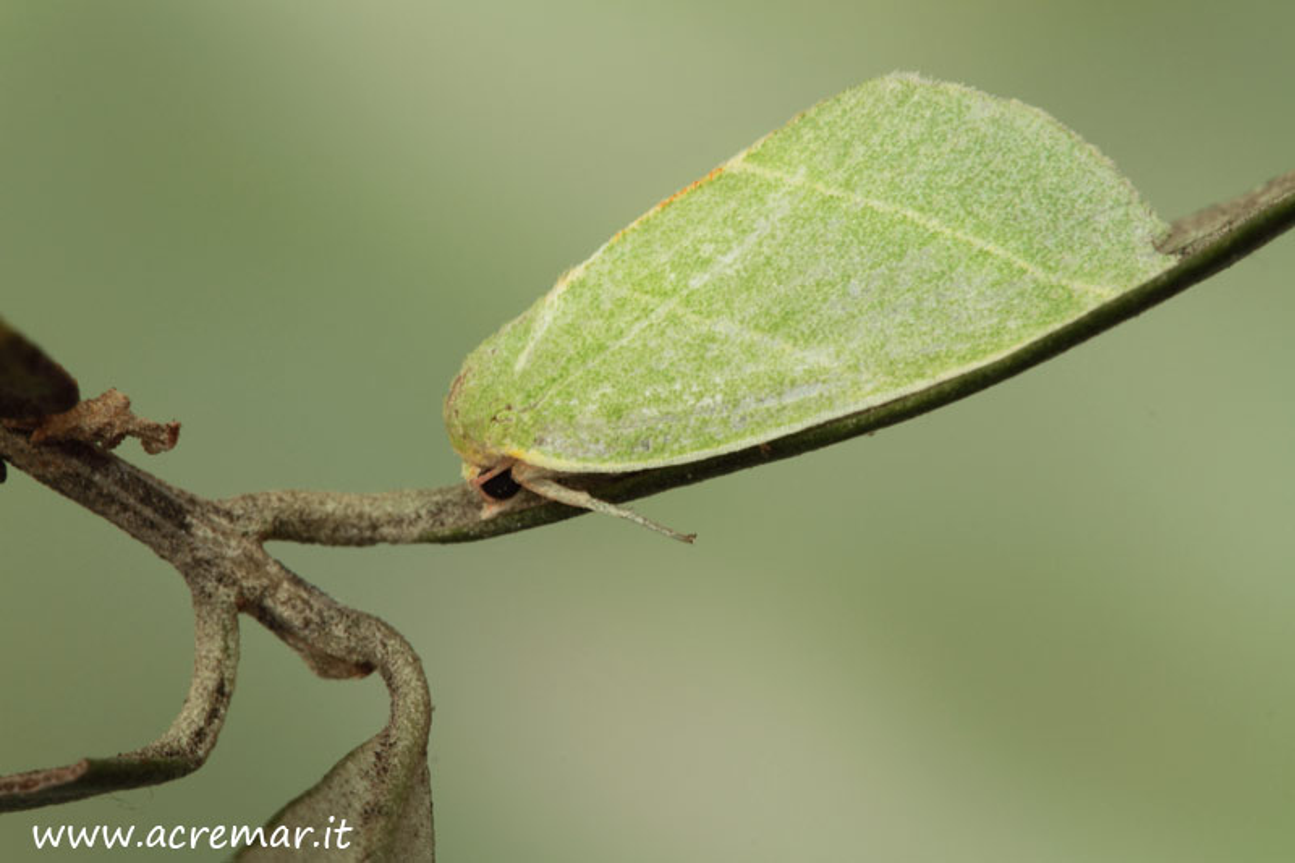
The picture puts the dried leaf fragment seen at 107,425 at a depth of 0.05 meters.
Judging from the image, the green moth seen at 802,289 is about 0.02 meters long.
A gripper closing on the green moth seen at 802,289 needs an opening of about 0.01 meters.
